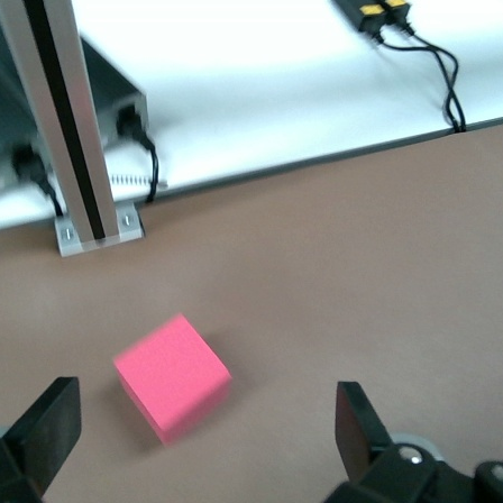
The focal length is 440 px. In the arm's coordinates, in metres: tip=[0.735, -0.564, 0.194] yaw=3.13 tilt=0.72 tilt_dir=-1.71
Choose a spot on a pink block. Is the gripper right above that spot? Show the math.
Pink block: at (173, 376)
Where the gripper would land: (197, 476)
Error right in the picture ≈ -0.021 m
Error up in the picture ≈ 0.056 m
Picture right, in the arm's axes = (cos(yaw), sin(yaw)) = (cos(3.13), sin(3.13)) = (-1.000, 0.012)
Picture up, in the arm's axes = (-sin(yaw), cos(yaw)) = (-0.012, -1.000)
Move = error right × picture right + error up × picture up = -0.021 × (-1.000, 0.012) + 0.056 × (-0.012, -1.000) = (0.020, -0.056) m
New position = tip + move = (0.735, -0.564) + (0.020, -0.056) = (0.755, -0.620) m
Length of the move = √(0.020² + (-0.056)²) = 0.059 m
Lined up (within 0.02 m)? 0.059 ≥ 0.02, so no
